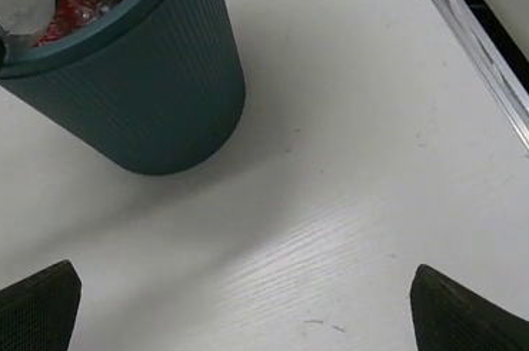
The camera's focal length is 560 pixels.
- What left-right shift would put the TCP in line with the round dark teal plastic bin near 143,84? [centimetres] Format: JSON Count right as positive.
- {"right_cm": -7.5}
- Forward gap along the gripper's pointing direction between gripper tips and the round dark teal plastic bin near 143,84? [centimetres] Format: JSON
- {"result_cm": 21.3}
